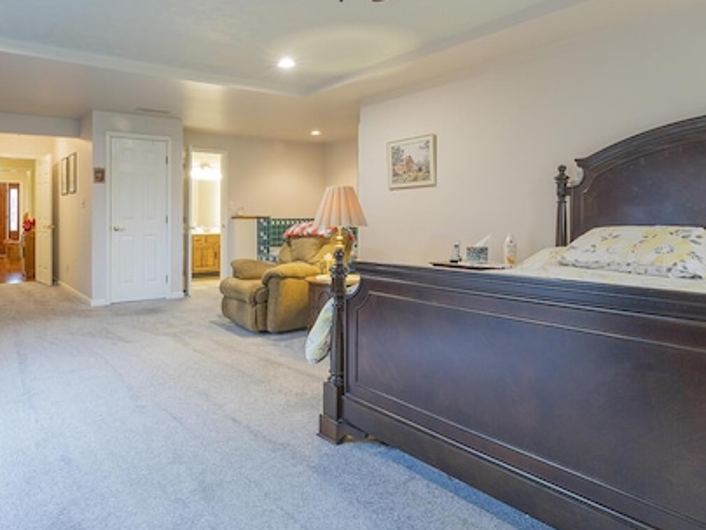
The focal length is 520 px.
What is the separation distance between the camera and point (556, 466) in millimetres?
1697

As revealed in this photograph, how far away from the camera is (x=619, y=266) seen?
2.89 meters

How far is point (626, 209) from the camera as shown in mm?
3355

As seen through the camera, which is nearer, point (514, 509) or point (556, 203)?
point (514, 509)

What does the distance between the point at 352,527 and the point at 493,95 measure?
3552 mm

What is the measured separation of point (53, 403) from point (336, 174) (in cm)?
631

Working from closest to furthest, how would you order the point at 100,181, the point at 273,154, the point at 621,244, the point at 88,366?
the point at 621,244
the point at 88,366
the point at 100,181
the point at 273,154

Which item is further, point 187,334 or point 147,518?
point 187,334

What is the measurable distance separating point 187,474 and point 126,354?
2167mm

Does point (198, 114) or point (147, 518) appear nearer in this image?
point (147, 518)

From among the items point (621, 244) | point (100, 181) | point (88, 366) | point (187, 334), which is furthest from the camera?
point (100, 181)

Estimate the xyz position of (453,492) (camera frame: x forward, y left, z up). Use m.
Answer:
(2.10, -0.40, -0.90)

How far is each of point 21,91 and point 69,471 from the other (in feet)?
14.5

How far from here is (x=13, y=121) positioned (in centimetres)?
612

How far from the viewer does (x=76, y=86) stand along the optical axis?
16.0 feet

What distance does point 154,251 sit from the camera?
663 centimetres

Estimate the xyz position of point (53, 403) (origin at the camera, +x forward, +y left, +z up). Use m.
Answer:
(2.93, 1.73, -0.79)

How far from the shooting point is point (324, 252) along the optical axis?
535 cm

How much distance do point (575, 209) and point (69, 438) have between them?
3.35m

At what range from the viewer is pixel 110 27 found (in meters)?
3.67

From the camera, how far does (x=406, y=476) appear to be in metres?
2.21

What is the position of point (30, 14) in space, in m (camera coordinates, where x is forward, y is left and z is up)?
(3.41, 2.16, 1.67)

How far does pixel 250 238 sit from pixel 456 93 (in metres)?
4.54
